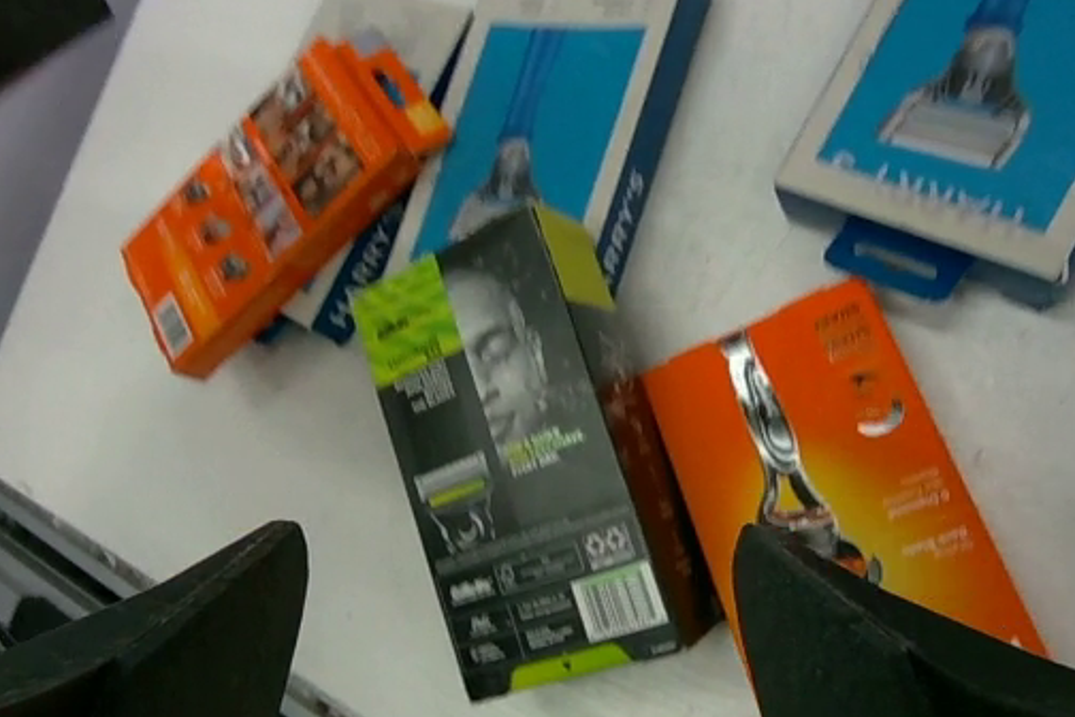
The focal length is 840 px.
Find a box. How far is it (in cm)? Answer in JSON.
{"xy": [540, 487], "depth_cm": 32.3}
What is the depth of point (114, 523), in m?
0.535
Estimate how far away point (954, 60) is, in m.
0.322
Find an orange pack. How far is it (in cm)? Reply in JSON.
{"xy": [338, 137], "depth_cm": 42.5}
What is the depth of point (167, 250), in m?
0.469
